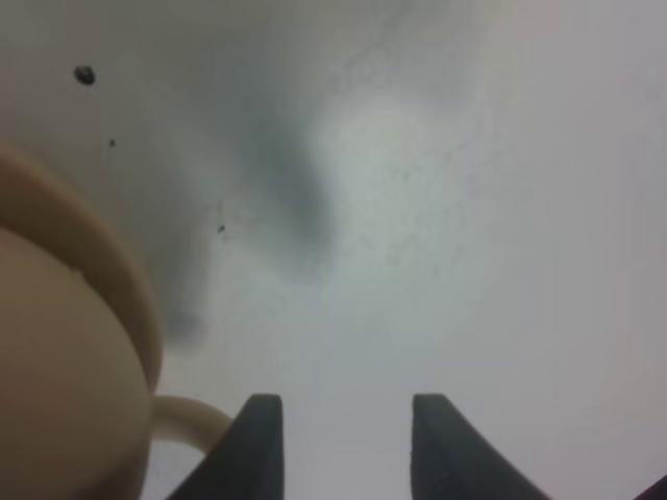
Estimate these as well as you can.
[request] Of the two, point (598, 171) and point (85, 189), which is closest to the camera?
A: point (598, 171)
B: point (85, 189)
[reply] B
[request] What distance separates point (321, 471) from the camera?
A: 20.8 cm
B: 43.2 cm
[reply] A
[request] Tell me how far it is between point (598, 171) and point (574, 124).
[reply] 1.8 cm
